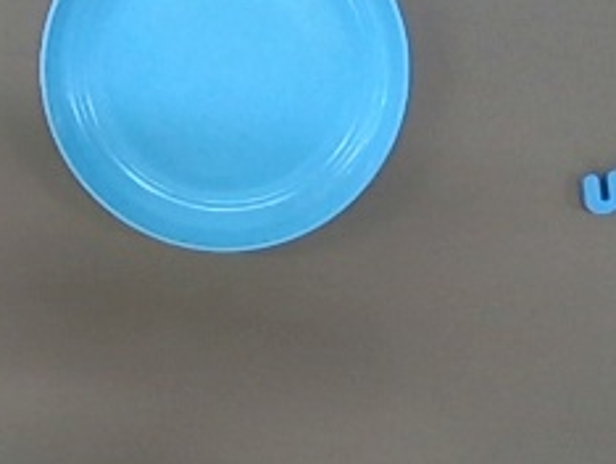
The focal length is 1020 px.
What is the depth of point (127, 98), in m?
0.574
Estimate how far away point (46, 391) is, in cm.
63.8
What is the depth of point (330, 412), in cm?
63.0
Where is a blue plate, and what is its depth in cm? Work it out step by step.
Location: (225, 54)
Opposite edges: (43, 68), (406, 68)
Size in the image = 406 - 43 = 363 px
Physical size ~ 19.6 cm
Depth = focal length * physical size / size in the image = 1020 * 19.6 / 363 = 55.1 cm
